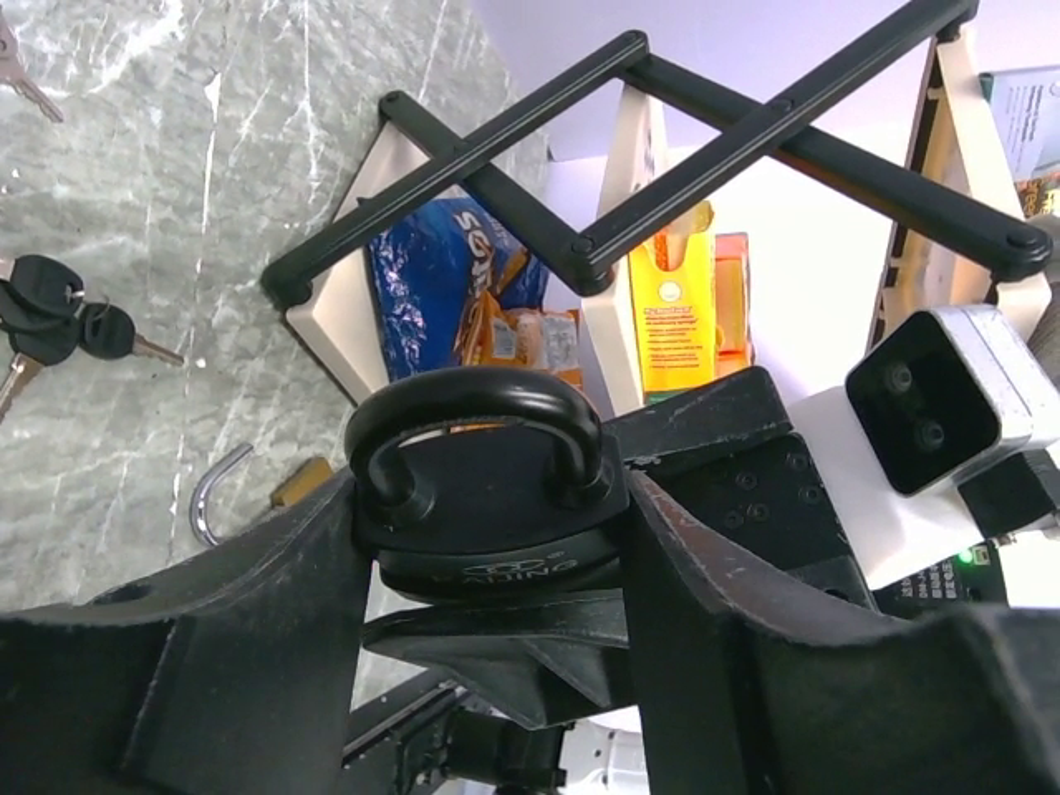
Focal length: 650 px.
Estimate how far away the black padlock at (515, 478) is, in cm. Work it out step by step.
Actual size: about 5.0 cm
Endpoints: (357, 493), (621, 469)
Apparent size = sqrt((621 - 357)^2 + (493 - 469)^2) = 265 px
Distance from the camera = focal length * actual size / apparent size = 650 * 5.0 / 265 = 12.3 cm
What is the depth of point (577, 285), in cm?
36.0
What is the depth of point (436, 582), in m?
0.129
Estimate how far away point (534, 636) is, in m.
0.148
